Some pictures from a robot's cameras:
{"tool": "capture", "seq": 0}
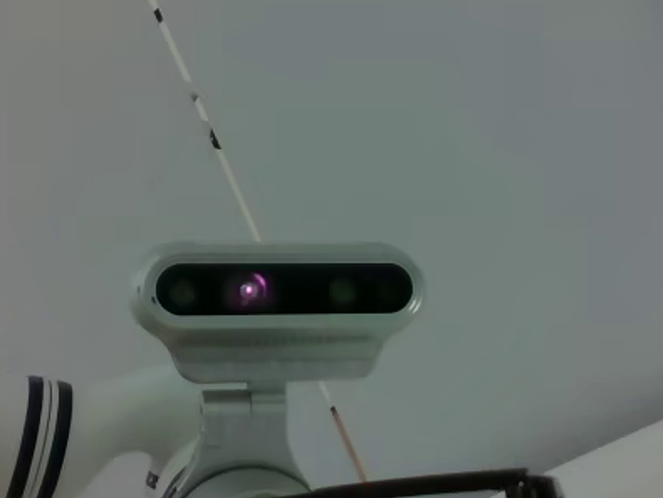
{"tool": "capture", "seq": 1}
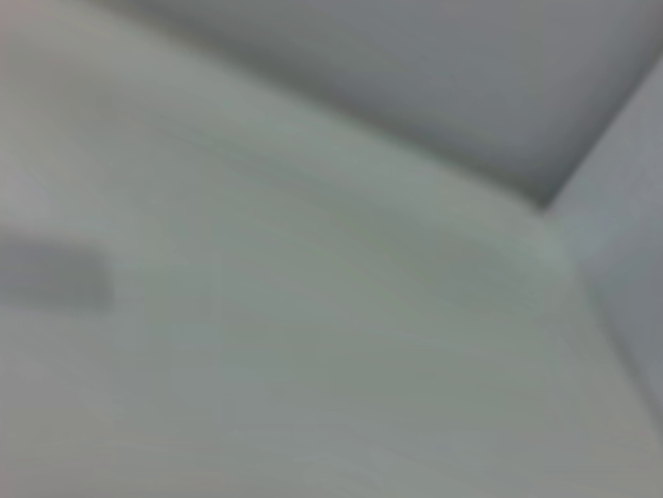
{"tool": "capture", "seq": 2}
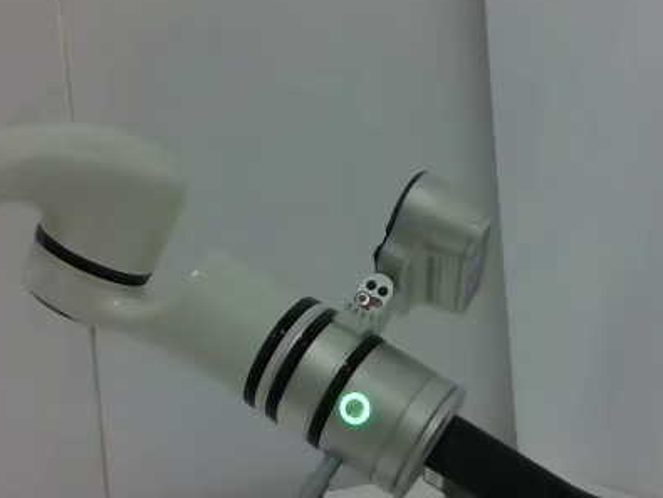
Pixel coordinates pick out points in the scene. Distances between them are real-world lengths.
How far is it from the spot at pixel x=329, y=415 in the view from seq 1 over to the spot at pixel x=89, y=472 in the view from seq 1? 13.7 centimetres
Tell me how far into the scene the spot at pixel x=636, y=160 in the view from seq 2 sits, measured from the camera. 73.1 centimetres
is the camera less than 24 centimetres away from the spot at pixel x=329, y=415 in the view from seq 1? no
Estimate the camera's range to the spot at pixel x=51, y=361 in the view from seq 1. 41.1 centimetres
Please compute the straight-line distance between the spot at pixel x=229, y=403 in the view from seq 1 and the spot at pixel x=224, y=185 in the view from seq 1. 19.2 centimetres
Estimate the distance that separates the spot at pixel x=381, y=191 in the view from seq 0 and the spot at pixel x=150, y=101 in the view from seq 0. 16.8 centimetres
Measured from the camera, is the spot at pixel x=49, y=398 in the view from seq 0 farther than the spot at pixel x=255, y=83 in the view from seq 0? no
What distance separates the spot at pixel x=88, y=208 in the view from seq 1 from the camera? 51.2 centimetres
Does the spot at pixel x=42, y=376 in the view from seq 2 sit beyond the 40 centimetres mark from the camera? yes
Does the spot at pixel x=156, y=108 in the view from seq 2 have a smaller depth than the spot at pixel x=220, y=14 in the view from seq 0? no
